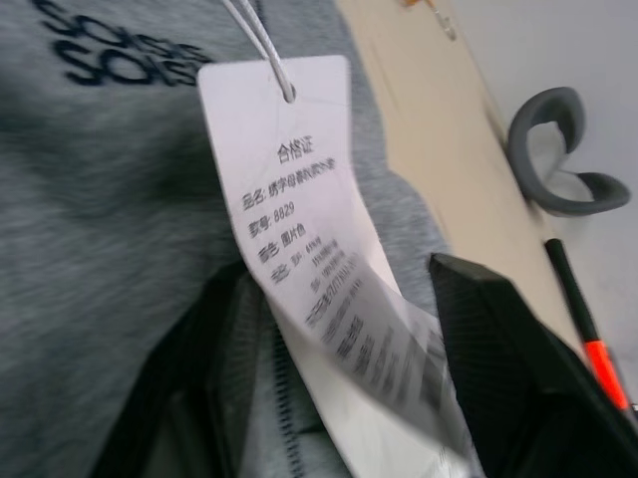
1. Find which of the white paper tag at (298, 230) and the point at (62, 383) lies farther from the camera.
The white paper tag at (298, 230), it's more distant.
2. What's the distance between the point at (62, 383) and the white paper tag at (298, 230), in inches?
They're about 2.2 inches apart.
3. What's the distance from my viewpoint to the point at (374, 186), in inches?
I'd say 6.9 inches.
